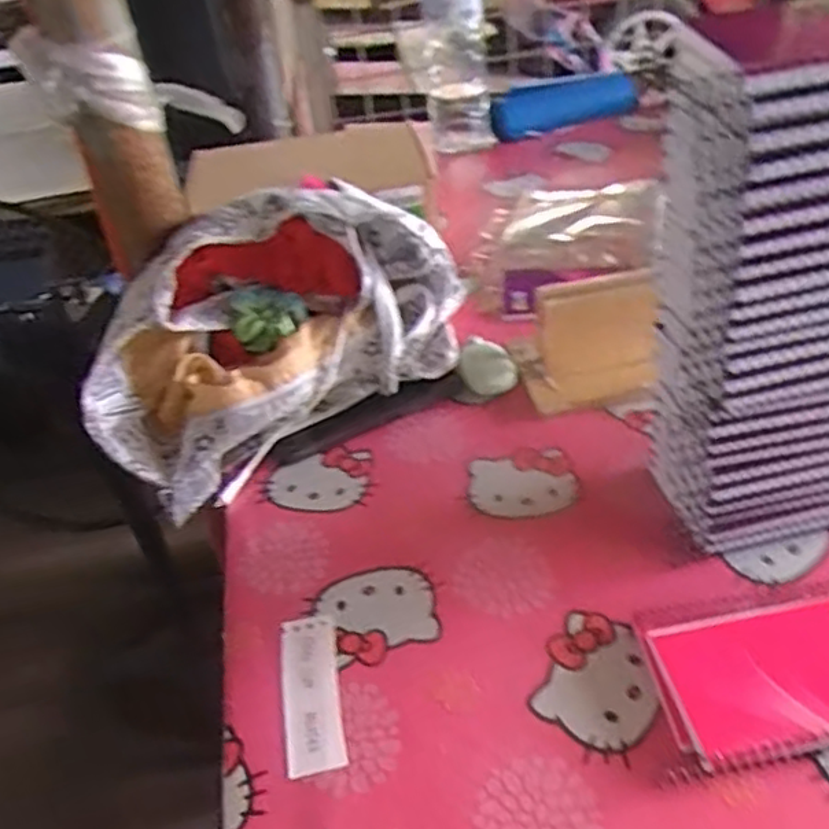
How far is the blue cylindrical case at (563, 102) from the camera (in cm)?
110.7
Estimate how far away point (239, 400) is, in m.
0.554
